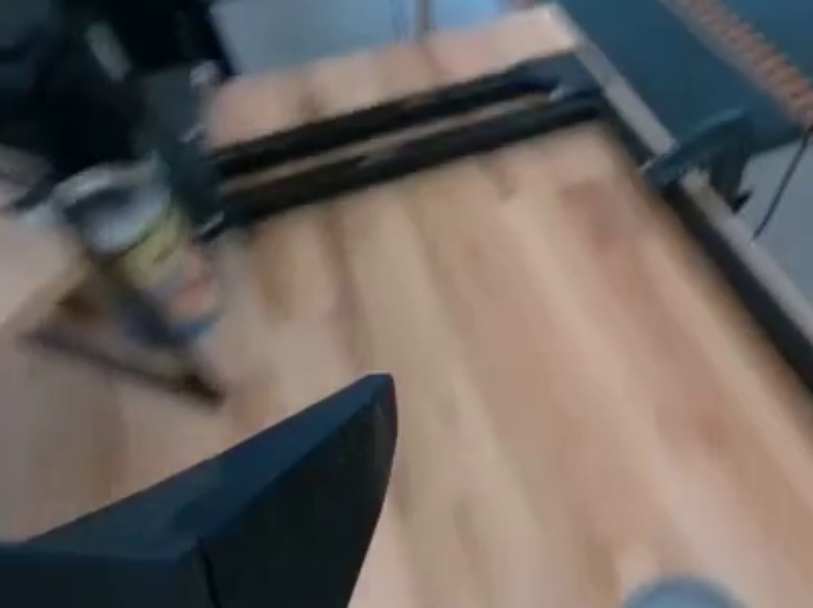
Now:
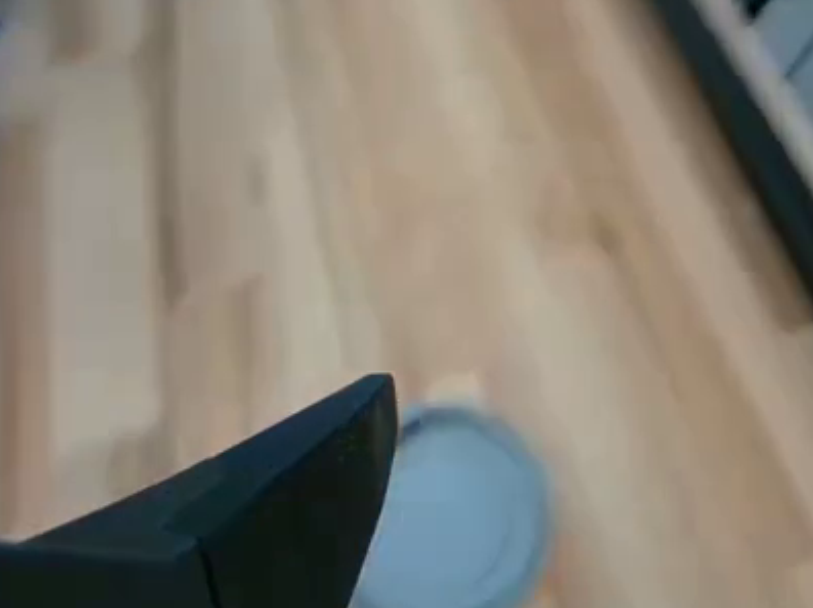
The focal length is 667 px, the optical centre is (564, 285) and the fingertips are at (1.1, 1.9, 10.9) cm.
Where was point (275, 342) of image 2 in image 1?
[493, 544]
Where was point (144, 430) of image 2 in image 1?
out of view
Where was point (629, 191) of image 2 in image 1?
[723, 398]
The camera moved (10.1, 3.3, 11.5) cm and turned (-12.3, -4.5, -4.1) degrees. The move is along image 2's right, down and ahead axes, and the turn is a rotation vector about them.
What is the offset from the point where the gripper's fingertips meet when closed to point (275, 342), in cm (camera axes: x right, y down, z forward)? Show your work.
Match in image 1: (493, 544)
Lens distortion: small
Corrected for the turn = (493, 544) rotated by (12.3, 4.5, 4.1) degrees = (536, 385)
Disparity in x = 536 − 275 = 261 px
Pixels from centre = 536 − 564 = -28 px
Depth = (focal length × move right − pixels from centre × move ahead) ÷ disparity = (667 × 10.1 − (-28) × 11.5) ÷ 261 = (6736.7 − (-322)) ÷ 261 = 7058.7 ÷ 261 = 27.0 cm
Right of the camera = (x − centre x) × depth ÷ focal length = (275 − 564) × 27.0 ÷ 667 = -11.7 cm
Down from the camera = (y − centre y) × depth ÷ focal length = (342 − 285) × 27.0 ÷ 667 = 2.3 cm
Offset = (right, down, depth) − fingertips = (-11.7, 2.3, 27.0) − (1.1, 1.9, 10.9) = (-12.8, 0.4, 16.1) cm
Between the fingers? no
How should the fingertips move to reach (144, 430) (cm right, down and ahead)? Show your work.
Match in image 1: out of view, so can't triangulate
Depth by eye ≈ 25.4 cm
Right of the camera ≈ -16.2 cm
Down from the camera ≈ 5.6 cm
Offset = (right, down, depth) − fingertips = (-16.2, 5.6, 25.4) − (1.1, 1.9, 10.9) = (-17.3, 3.7, 14.5) cm
Between the fingers? no
